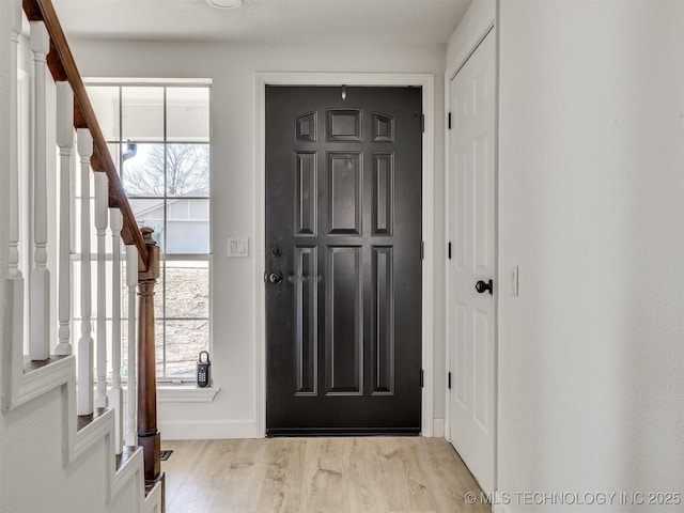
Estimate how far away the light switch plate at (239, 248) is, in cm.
272.1
